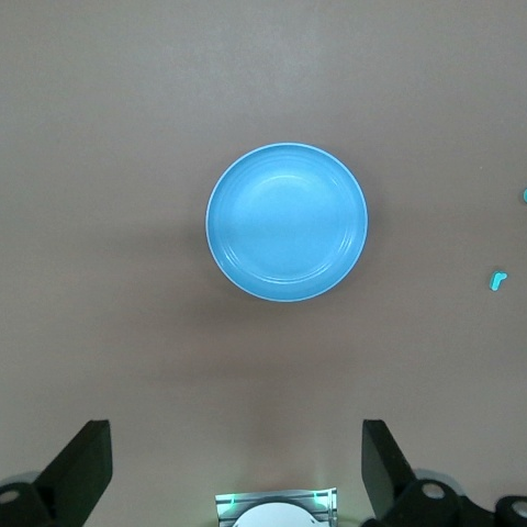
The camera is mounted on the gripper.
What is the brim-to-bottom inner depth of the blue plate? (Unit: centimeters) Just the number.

2.0

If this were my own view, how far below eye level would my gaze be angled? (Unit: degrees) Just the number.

73

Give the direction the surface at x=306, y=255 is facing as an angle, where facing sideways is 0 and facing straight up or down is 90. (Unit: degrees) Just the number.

88

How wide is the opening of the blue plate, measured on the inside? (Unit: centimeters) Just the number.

18.6

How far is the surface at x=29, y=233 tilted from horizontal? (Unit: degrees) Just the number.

0

